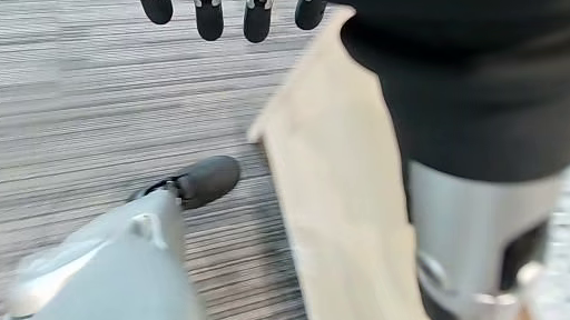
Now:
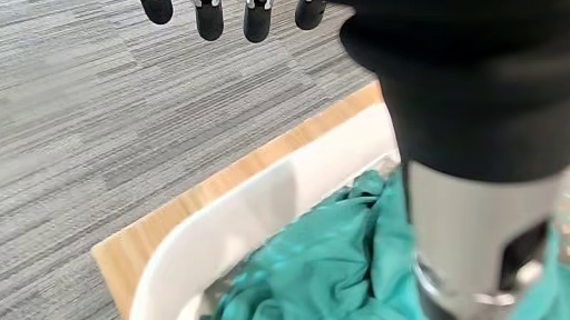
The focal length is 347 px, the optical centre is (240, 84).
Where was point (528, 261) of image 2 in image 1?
on the gripper
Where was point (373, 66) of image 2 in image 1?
on the gripper
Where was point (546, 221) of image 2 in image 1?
on the gripper
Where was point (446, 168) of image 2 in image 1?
on the gripper
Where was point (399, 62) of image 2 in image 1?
on the gripper
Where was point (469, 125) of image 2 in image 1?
on the gripper
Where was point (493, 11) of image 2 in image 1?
on the gripper
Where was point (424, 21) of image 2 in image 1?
on the gripper
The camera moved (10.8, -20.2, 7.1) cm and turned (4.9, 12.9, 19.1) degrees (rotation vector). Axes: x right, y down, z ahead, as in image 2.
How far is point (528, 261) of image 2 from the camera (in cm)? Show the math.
Match in image 1: it moves with the camera, so can't triangulate
Depth by eye: about 6.1 cm
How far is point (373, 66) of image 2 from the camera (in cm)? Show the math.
Match in image 1: it moves with the camera, so can't triangulate
Depth by eye: about 5.8 cm
